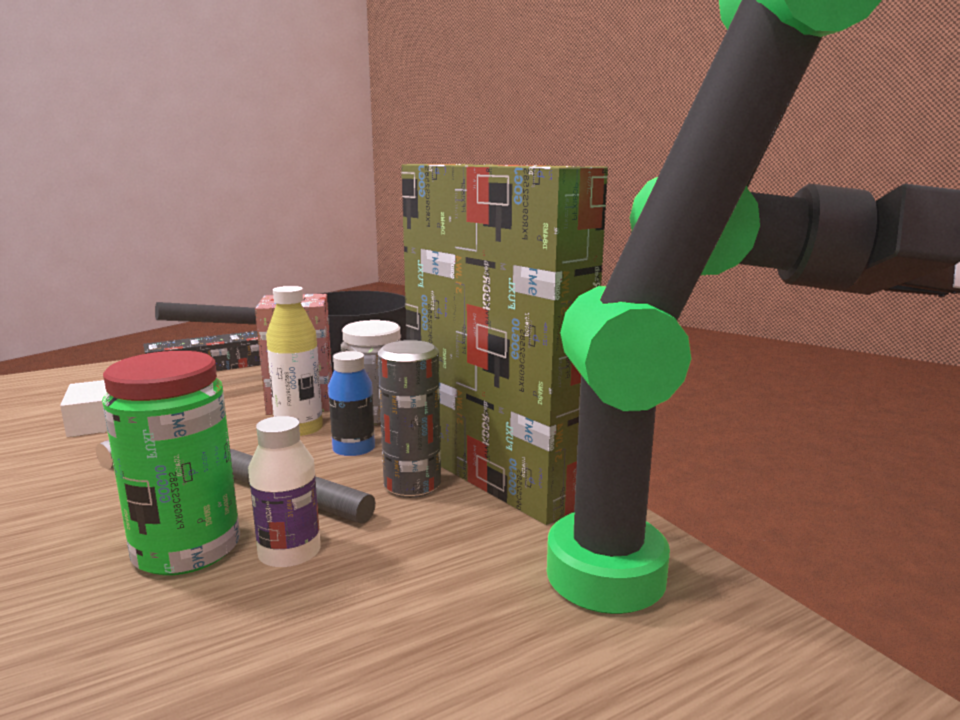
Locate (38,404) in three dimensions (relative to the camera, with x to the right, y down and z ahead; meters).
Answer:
(-0.542, 0.055, 0.815)

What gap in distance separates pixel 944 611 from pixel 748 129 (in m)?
1.48

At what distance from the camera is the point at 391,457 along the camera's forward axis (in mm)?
585

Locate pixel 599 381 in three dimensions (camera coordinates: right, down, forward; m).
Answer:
(0.072, 0.013, 0.398)

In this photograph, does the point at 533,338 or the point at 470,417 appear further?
the point at 470,417

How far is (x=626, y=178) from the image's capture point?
3750mm

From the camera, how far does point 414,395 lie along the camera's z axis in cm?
56.3

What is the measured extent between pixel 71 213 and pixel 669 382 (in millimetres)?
3594

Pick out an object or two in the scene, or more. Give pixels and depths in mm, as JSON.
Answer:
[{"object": "bottle", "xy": [351, 406], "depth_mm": 662}, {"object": "jar", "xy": [171, 460], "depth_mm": 455}]

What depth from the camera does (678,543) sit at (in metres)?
0.53

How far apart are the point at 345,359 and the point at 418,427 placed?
0.13 m

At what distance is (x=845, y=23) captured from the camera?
1.152 ft

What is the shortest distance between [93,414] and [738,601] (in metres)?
0.67

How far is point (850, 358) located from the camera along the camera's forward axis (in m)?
3.17

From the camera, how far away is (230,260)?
398.6 centimetres

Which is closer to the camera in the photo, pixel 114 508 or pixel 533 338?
pixel 533 338

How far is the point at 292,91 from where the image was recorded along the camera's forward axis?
413.9cm

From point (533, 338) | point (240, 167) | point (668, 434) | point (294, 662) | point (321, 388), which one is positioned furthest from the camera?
point (240, 167)
